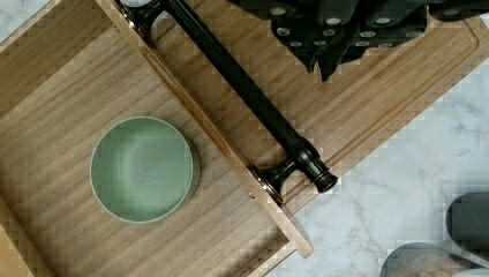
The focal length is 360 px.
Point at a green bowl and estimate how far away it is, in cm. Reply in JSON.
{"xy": [143, 169], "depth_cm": 42.2}
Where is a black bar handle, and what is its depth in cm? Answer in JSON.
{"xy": [242, 91], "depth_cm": 36.9}
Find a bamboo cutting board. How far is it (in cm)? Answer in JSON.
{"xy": [369, 104], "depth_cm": 42.7}
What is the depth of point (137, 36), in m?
0.345
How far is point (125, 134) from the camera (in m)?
0.406
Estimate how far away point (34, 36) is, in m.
0.383
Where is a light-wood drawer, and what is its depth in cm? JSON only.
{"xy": [69, 87], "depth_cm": 44.9}
